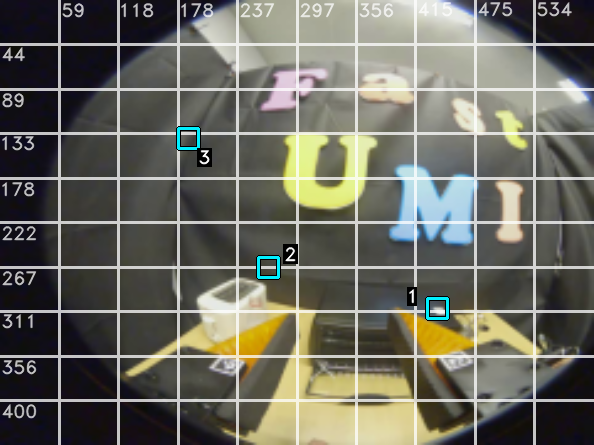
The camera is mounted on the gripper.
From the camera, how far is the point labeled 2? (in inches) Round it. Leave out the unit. 31
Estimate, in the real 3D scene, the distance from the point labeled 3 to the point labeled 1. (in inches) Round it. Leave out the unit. 50
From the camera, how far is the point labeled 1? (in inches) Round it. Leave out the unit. 15
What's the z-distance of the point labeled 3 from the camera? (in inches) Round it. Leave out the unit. 32
